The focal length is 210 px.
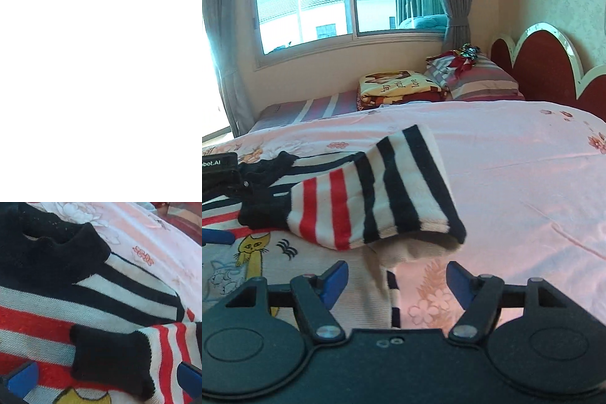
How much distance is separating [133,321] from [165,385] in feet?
0.236

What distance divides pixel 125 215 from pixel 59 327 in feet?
0.771

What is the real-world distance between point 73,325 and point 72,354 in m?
0.024

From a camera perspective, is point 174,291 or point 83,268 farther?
point 174,291

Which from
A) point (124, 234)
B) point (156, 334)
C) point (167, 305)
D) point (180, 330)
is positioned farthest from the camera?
point (124, 234)

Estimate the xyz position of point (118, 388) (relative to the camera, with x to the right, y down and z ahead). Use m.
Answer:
(0.014, 0.070, 0.164)

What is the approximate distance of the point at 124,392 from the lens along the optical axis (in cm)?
16.5

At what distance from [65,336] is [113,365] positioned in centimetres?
4.4

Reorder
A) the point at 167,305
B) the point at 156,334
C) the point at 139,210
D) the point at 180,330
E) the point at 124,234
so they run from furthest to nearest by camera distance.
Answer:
1. the point at 139,210
2. the point at 124,234
3. the point at 167,305
4. the point at 180,330
5. the point at 156,334

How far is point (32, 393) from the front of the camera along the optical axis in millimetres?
127

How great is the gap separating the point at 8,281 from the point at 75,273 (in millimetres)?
66

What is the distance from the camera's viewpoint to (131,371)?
165mm

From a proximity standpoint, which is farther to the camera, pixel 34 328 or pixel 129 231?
pixel 129 231

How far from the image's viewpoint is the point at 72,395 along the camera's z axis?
0.464 ft

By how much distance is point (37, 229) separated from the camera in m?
0.195

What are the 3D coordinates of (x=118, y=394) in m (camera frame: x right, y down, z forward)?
(0.014, 0.074, 0.162)

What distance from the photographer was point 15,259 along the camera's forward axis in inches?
6.64

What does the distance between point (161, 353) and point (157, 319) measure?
0.055 meters

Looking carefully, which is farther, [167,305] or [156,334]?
[167,305]

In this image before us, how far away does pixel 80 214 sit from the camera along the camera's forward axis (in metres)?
0.261

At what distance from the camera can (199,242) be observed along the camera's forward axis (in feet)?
3.881

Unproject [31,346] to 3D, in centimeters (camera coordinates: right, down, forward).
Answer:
(-5.0, 3.1, 14.4)

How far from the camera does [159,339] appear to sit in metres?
0.190
